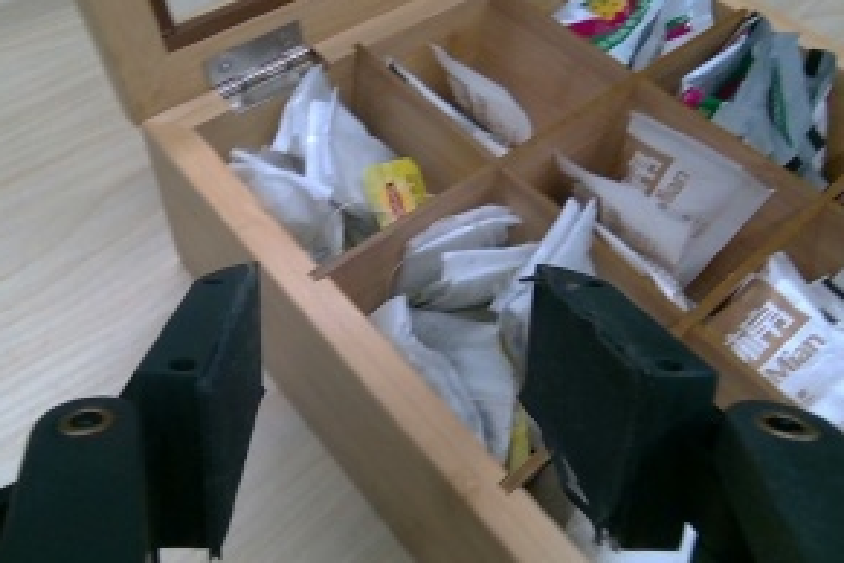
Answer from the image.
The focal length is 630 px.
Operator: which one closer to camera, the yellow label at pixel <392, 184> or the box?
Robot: the box
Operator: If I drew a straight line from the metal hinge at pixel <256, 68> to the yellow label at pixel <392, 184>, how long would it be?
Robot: 2.5 inches
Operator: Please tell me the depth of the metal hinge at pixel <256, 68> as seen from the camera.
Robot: 8.4 inches
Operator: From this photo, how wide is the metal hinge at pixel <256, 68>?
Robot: 0.8 inches
